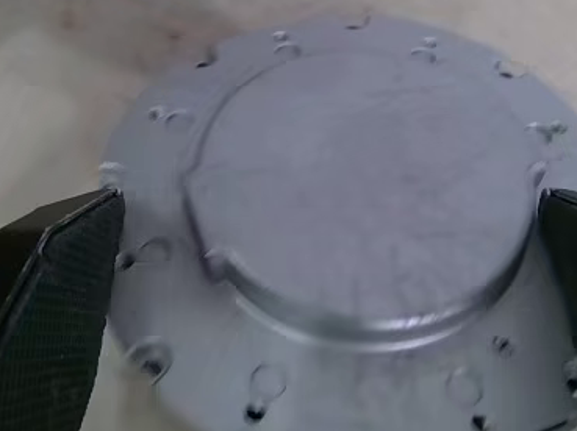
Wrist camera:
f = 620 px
How much distance separates the camera from the surface at (144, 158)? [centimeters] No need to be exact. Answer in JSON.
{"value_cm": 11}
How much distance separates the camera from the surface at (200, 33)? [centimeters] No need to be exact. Answer in JSON.
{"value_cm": 17}
How much distance separates the camera from the surface at (549, 60)? [centimeters] No need to be exact. Answer in JSON.
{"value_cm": 16}
